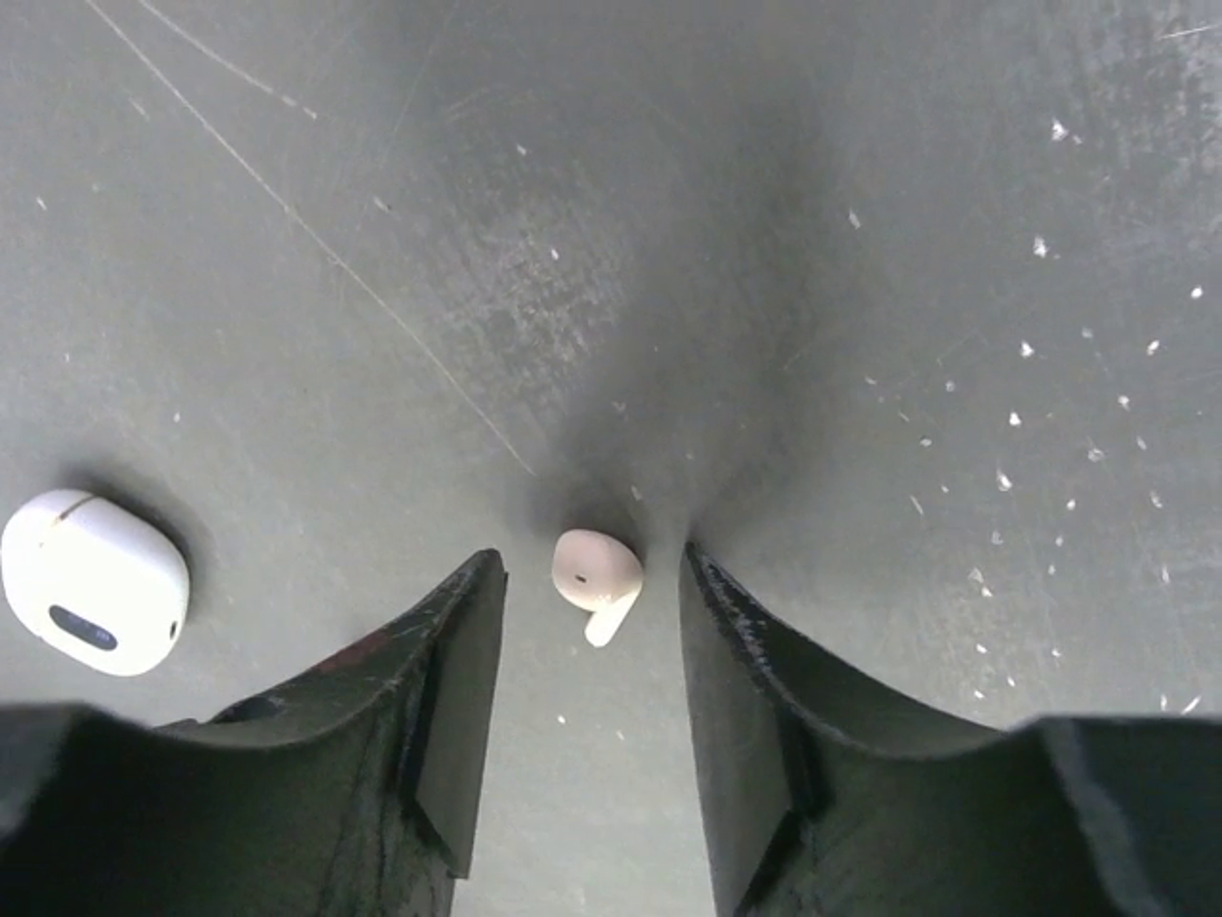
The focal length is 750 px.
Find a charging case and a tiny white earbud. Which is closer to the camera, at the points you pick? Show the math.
Charging case: pixel (96, 581), depth: about 18.1 cm
Tiny white earbud: pixel (596, 572), depth: about 14.4 cm
Depths: 14.4 < 18.1
Answer: tiny white earbud
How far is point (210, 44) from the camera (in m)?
0.120
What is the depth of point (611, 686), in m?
0.179
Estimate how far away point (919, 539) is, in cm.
13.3
